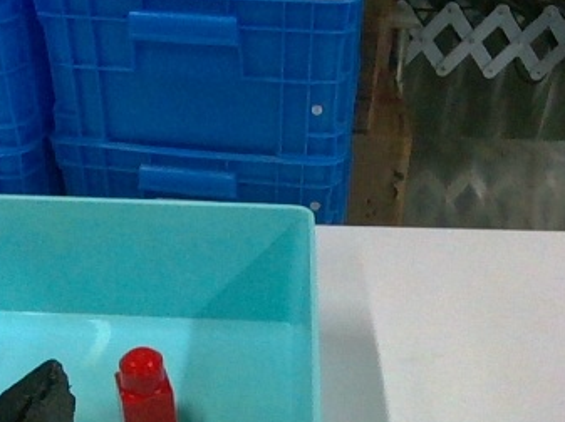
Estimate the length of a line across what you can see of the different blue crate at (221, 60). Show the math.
True size ≈ 30.5 cm
Edges: (52, 72), (357, 52)
Size in pixels = √((357 − 52)² + (72 − 52)²) = 306 px
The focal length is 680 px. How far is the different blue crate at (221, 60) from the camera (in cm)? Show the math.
Depth = focal length × true size ÷ size in pixels = 680 × 30.5 ÷ 306 = 67.8 cm
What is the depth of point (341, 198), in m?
0.740
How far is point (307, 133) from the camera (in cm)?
67.4
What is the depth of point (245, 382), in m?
0.458
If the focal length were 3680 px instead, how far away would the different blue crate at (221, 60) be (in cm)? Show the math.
Depth = focal length × true size ÷ size in pixels = 3680 × 30.5 ÷ 306 = 366.8 cm
